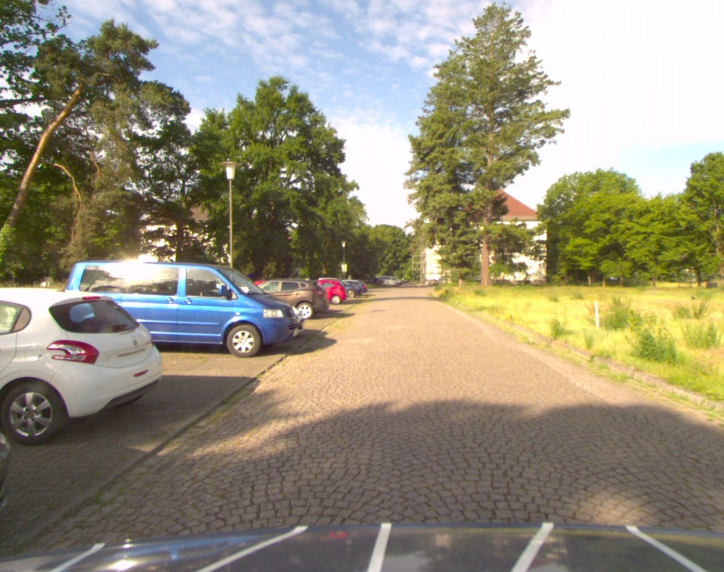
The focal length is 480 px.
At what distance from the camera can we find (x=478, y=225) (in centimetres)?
5484

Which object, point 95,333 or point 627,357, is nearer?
point 95,333

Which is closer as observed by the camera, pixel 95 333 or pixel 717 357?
pixel 95 333

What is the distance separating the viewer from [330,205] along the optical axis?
59.6 metres

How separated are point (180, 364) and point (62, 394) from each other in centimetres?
516

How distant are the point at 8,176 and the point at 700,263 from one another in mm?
53345

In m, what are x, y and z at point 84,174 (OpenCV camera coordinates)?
(-20.00, -8.09, 35.84)

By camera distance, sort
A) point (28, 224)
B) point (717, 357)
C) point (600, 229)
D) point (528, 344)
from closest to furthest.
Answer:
point (717, 357), point (528, 344), point (28, 224), point (600, 229)

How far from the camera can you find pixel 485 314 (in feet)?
67.1

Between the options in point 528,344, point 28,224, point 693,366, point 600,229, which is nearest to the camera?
point 693,366

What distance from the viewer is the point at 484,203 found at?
5105 centimetres

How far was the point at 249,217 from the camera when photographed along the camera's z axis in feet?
190

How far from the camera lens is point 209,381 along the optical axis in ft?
27.2

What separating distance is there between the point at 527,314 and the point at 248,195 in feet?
166

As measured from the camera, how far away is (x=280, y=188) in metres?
55.7

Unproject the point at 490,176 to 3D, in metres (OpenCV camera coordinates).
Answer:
(12.32, -10.33, 44.72)

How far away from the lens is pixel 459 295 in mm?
34124

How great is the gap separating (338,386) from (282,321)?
3.10 metres

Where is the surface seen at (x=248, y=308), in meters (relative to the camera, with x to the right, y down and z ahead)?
(-2.28, 0.45, 9.86)

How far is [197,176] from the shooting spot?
1913 inches

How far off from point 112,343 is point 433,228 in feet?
155

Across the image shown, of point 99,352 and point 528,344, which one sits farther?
point 528,344

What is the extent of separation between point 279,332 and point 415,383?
3.52m
